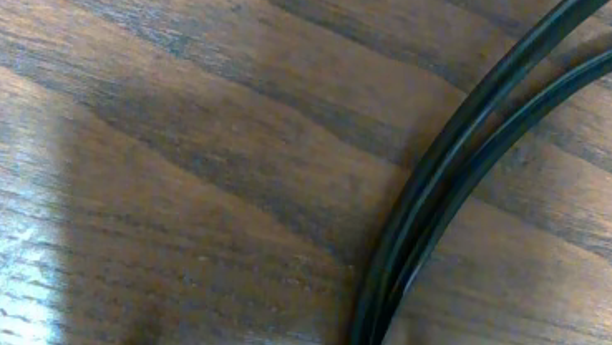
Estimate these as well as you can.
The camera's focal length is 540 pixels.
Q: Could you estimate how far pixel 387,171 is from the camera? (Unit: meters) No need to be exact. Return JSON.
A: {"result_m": 0.10}
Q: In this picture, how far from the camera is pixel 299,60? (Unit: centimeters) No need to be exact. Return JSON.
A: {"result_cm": 9}
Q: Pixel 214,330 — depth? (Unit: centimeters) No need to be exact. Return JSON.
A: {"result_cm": 10}
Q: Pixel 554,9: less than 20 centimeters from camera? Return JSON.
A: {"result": true}
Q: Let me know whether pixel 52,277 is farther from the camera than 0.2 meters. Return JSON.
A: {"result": false}
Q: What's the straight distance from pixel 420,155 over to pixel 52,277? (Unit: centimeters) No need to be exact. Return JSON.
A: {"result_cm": 7}
